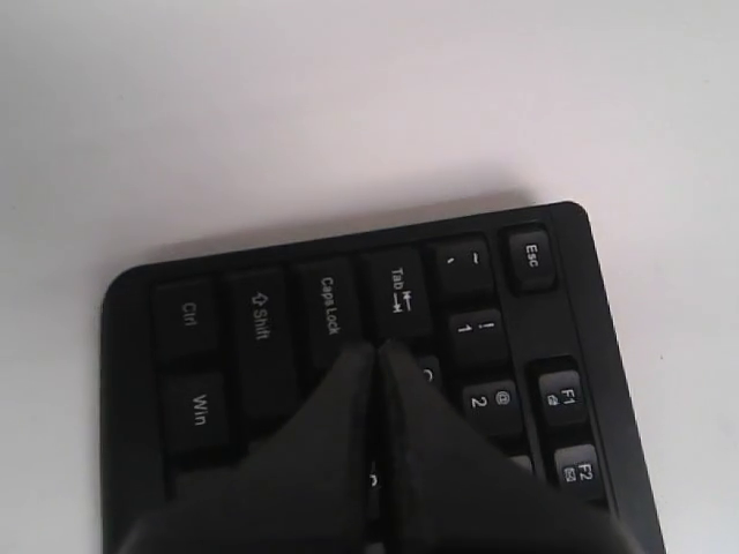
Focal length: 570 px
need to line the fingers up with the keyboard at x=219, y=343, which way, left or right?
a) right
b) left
b) left
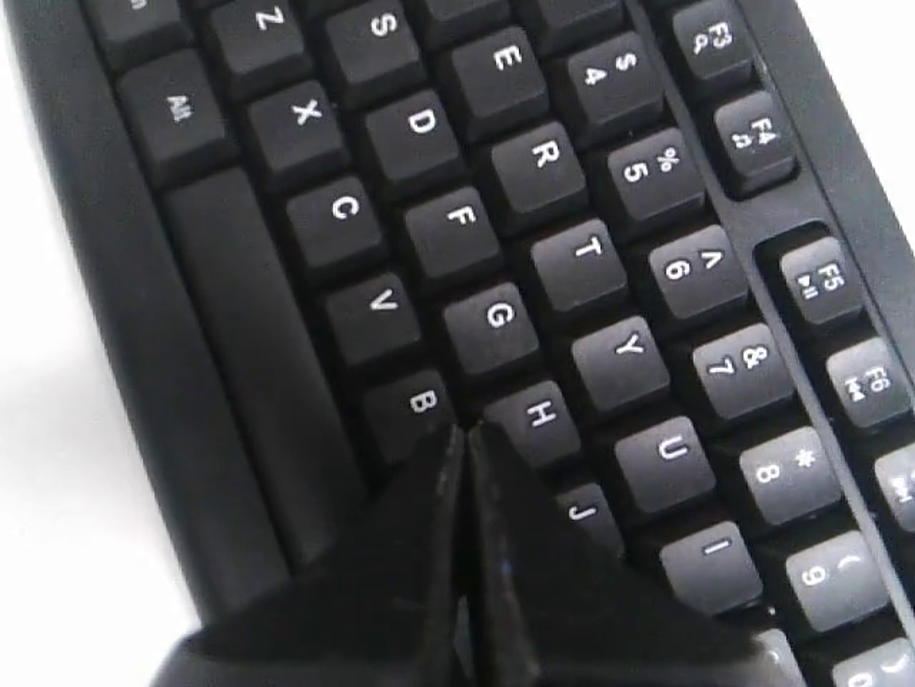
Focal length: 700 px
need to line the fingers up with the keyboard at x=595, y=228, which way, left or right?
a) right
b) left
a) right
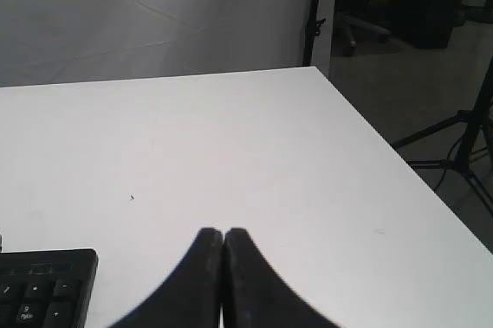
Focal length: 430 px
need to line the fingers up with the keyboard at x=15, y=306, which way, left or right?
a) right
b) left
b) left
